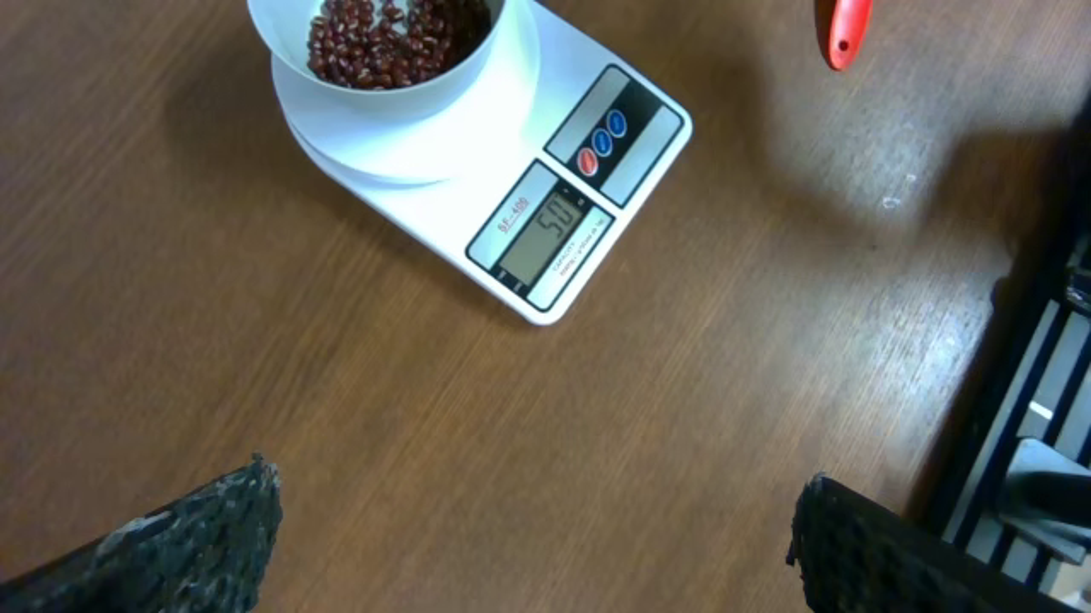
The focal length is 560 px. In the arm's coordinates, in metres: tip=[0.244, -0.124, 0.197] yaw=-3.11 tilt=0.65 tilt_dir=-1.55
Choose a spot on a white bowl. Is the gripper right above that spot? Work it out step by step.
White bowl: at (282, 33)
Where the gripper would land: (540, 443)
Error right in the image ≈ -0.124 m
Error up in the image ≈ 0.190 m
Image right, in the arm's axes = (cos(yaw), sin(yaw)) = (cos(-3.11), sin(-3.11)) = (-1.000, -0.032)
Image up, in the arm's axes = (-sin(yaw), cos(yaw)) = (0.032, -1.000)
Move = error right * image right + error up * image up = -0.124 * (-1.000, -0.032) + 0.190 * (0.032, -1.000) = (0.130, -0.186) m
New position = tip + move = (0.244, -0.124) + (0.130, -0.186) = (0.374, -0.310) m
Length of the move = sqrt(0.130^2 + (-0.186)^2) = 0.227 m
Lined up (within 0.02 m)? 0.227 >= 0.02, so no
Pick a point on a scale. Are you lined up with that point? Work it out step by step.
Scale: at (513, 179)
Where the gripper would land: (540, 443)
Error right in the image ≈ -0.017 m
Error up in the image ≈ 0.142 m
Image right, in the arm's axes = (cos(yaw), sin(yaw)) = (cos(-3.11), sin(-3.11)) = (-1.000, -0.032)
Image up, in the arm's axes = (-sin(yaw), cos(yaw)) = (0.032, -1.000)
Move = error right * image right + error up * image up = -0.017 * (-1.000, -0.032) + 0.142 * (0.032, -1.000) = (0.022, -0.141) m
New position = tip + move = (0.244, -0.124) + (0.022, -0.141) = (0.266, -0.265) m
Length of the move = sqrt(0.022^2 + (-0.141)^2) = 0.143 m
Lined up (within 0.02 m)? 0.143 >= 0.02, so no
